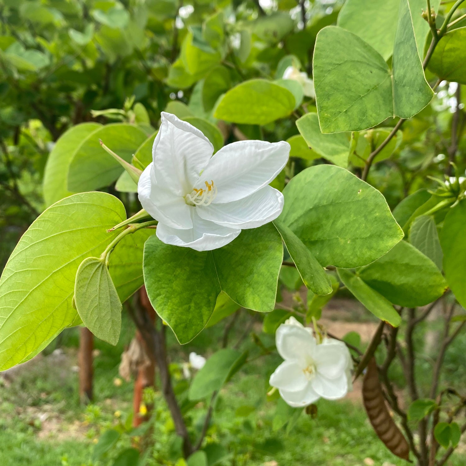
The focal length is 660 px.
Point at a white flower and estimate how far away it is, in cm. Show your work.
Location: (208, 186)
Opposite edges: (137, 186), (281, 194)
Size in pixels = sqrt((281 - 137)^2 + (194 - 186)^2) = 144 px
Real size ≈ 8.3 cm
Depth = focal length * real size / size in pixels = 660 * 8.3 / 144 = 38.0 cm
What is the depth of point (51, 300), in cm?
36.5
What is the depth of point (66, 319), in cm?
37.3
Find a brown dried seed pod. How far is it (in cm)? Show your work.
Location: (382, 414)
Opposite edges: (369, 362), (403, 459)
Size in pixels = sqrt((403 - 369)^2 + (459 - 362)^2) = 103 px
Real size ≈ 8.9 cm
Depth = focal length * real size / size in pixels = 660 * 8.9 / 103 = 57.0 cm
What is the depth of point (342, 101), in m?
0.360
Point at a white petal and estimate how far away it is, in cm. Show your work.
Location: (244, 167)
Opposite edges: (195, 187), (289, 147)
Size in pixels = sqrt((289 - 195)^2 + (187 - 147)^2) = 102 px
Real size ≈ 5.9 cm
Depth = focal length * real size / size in pixels = 660 * 5.9 / 102 = 38.2 cm
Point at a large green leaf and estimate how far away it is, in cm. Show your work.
Location: (211, 275)
Opposite edges: (148, 295), (281, 260)
Size in pixels = sqrt((281 - 148)^2 + (295 - 260)^2) = 138 px
Real size ≈ 7.5 cm
Depth = focal length * real size / size in pixels = 660 * 7.5 / 138 = 35.9 cm
